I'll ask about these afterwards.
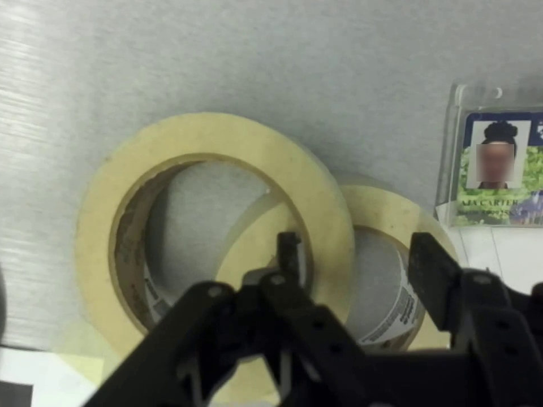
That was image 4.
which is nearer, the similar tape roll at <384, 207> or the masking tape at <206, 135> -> masking tape
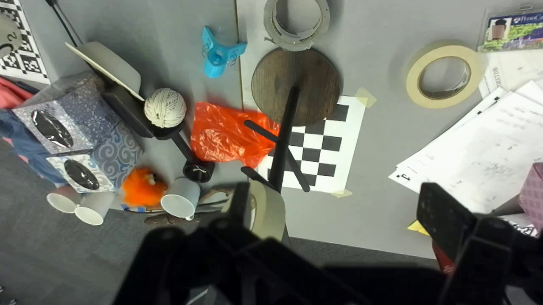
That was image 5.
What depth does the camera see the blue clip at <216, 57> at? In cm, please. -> 51.0
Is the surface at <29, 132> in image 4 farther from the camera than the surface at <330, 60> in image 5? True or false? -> False
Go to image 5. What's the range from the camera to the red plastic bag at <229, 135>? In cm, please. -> 68.1
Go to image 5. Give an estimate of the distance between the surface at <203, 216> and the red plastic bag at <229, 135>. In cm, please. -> 33.5
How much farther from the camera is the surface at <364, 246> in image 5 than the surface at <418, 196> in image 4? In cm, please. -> 71.6
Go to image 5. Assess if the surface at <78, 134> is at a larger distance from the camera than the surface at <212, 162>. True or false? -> False
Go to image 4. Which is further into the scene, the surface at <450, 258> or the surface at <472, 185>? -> surface at <472, 185>
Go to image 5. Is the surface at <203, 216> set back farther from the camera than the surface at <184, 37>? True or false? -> True
